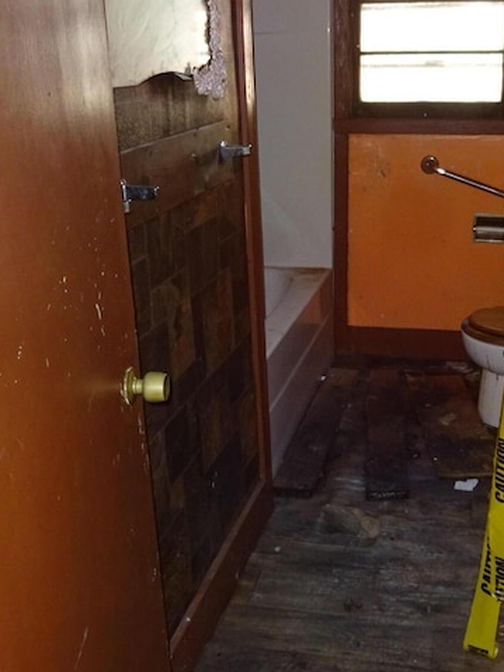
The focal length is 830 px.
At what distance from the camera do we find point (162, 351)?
5.98 feet

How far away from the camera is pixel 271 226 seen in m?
3.89

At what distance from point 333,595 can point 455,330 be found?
1.84 meters

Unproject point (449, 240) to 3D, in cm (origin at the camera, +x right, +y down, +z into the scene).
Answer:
(89, -43, 368)

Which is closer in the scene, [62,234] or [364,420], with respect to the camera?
[62,234]

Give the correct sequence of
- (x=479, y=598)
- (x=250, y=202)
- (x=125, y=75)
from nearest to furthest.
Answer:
1. (x=125, y=75)
2. (x=479, y=598)
3. (x=250, y=202)

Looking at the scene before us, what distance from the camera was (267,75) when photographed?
3.69m

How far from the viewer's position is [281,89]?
369 cm

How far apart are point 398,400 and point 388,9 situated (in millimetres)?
1651

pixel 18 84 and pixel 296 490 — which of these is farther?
pixel 296 490

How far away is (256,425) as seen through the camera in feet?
8.35

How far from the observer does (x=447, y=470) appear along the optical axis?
2887mm

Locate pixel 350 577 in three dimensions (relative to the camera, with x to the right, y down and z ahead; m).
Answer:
(0.28, 0.69, 2.37)

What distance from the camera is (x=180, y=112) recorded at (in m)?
1.90

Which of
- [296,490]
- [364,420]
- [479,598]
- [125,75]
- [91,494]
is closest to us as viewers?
[91,494]

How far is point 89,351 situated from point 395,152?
8.96 feet

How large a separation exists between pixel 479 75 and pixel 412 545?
2.06 m

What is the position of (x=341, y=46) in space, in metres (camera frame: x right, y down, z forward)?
(0.39, -1.24, 3.57)

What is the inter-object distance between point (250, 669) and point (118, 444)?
1.00 m

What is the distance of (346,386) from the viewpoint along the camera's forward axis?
370cm

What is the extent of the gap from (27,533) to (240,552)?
145 cm

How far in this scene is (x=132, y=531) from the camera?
1369 mm

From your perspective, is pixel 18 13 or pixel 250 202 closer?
pixel 18 13
